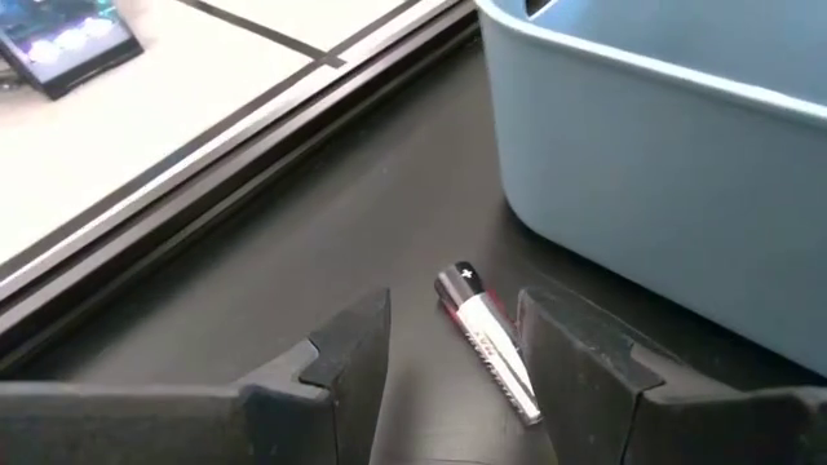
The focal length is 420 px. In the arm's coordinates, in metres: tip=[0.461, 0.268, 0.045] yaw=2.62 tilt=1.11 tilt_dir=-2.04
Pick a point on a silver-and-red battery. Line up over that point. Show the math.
Silver-and-red battery: pixel (489, 339)
Where the gripper would land: (458, 359)
Offset right in the picture ≈ 0.009 m
Offset up in the picture ≈ 0.003 m
Picture right, in the arm's axes = (cos(yaw), sin(yaw)) = (cos(2.62), sin(2.62)) = (-0.867, 0.498)
Picture up, in the arm's axes = (-sin(yaw), cos(yaw)) = (-0.498, -0.867)
Move = offset right × picture right + offset up × picture up = 0.009 × (-0.867, 0.498) + 0.003 × (-0.498, -0.867) = (-0.009, 0.002) m
New position = tip + move = (0.461, 0.268) + (-0.009, 0.002) = (0.452, 0.270) m
Distance to move = √((-0.009)² + 0.002²) = 0.009 m
Lined up already (within 0.02 m)? 0.009 < 0.02, so yes
